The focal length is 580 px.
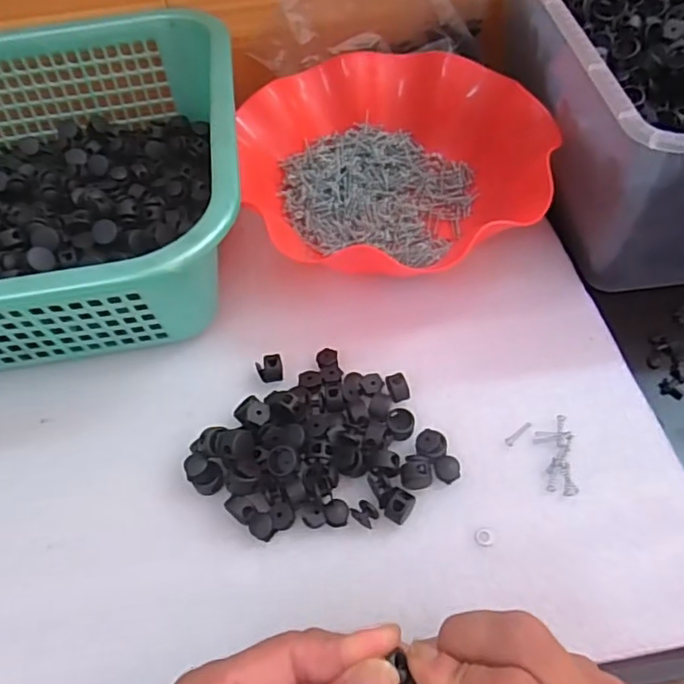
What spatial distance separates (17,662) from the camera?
0.954 ft

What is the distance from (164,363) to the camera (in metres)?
0.37

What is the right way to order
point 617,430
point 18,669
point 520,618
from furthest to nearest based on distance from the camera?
point 617,430 > point 18,669 > point 520,618

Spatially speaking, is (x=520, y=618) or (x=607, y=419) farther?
(x=607, y=419)

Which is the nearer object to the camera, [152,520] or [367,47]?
[152,520]

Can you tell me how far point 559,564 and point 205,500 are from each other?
0.19 metres

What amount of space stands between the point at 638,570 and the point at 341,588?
148 millimetres

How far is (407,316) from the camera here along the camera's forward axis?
39.5cm

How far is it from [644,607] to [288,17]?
0.46 metres

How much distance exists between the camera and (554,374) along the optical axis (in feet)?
1.18

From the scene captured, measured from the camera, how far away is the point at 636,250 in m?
0.36

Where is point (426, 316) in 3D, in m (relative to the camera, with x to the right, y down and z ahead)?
(0.057, -0.017, 0.395)

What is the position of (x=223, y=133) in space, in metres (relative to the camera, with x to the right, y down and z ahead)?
(-0.072, -0.127, 0.355)

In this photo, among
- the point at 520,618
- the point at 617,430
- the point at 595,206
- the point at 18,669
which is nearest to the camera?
the point at 520,618

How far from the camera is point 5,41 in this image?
1.519 feet

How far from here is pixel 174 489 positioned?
33.0 centimetres

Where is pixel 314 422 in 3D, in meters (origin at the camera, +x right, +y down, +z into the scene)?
(-0.016, 0.047, 0.340)

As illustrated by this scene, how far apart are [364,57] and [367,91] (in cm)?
2.7

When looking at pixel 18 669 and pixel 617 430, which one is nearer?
pixel 18 669

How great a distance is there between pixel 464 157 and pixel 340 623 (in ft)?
1.12

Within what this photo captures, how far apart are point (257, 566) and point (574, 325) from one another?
24.6 cm

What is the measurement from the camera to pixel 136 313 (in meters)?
0.34

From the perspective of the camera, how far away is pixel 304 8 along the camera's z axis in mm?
455
